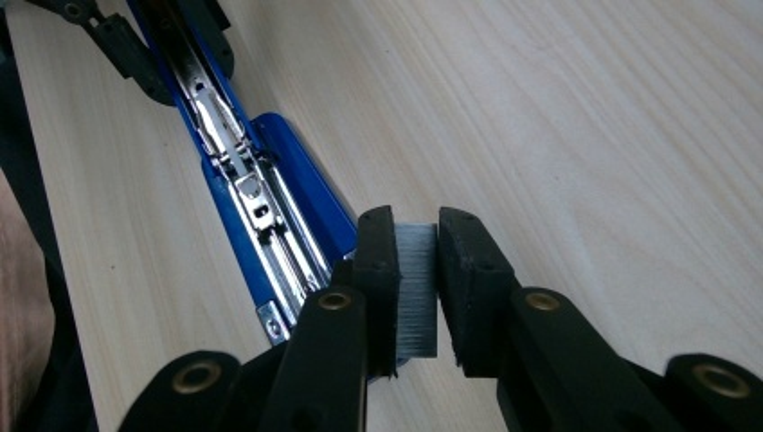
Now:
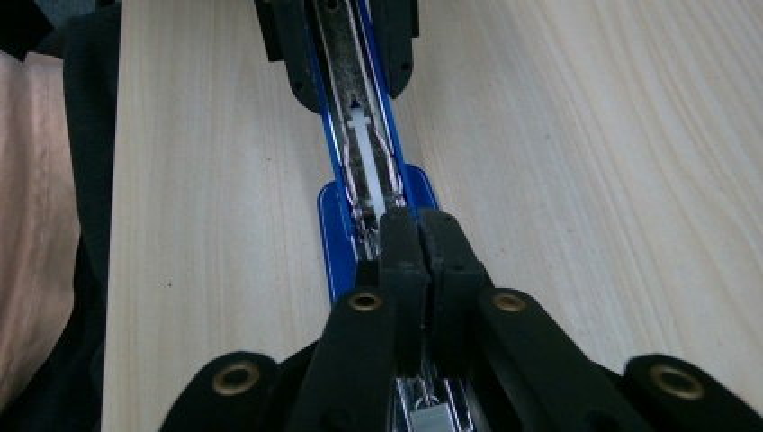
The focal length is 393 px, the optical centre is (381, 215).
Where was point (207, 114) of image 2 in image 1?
[108, 123]
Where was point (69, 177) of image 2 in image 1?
[17, 212]
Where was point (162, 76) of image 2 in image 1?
[64, 103]
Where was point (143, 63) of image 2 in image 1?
[45, 98]
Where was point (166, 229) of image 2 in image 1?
[99, 226]
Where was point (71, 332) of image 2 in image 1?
[61, 337]
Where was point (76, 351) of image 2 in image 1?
[71, 352]
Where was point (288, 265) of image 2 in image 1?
[200, 223]
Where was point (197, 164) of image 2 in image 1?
[110, 167]
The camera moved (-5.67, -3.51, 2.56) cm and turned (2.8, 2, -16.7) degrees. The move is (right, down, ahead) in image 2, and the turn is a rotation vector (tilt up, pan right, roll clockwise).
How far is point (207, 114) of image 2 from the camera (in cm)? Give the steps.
Match in image 1: (108, 123)
Lens distortion: small
Without the rotation = (108, 123) rotated by (-2.8, -2, 16.7) degrees = (128, 64)
Shift in x = 128 − 207 = -79 px
Pixels from centre = 128 − 381 = -253 px
Depth = (focal length × move right − pixels from centre × move ahead) ÷ shift = (393 × (-5.67) − (-253) × 2.56) ÷ (-79) = (-2228.31 − (-647.68)) ÷ (-79) = -1580.63 ÷ (-79) = 20.0 cm
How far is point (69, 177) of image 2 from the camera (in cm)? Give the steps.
Match in image 1: (17, 212)
Lens distortion: small
Without the rotation = (17, 212) rotated by (-2.8, -2, 16.7) degrees = (7, 122)
Shift in x = 7 − 69 = -62 px
Pixels from centre = 7 − 381 = -374 px
Depth = (focal length × move right − pixels from centre × move ahead) ÷ shift = (393 × (-5.67) − (-374) × 2.56) ÷ (-62) = (-2228.31 − (-957.44)) ÷ (-62) = -1270.87 ÷ (-62) = 20.5 cm
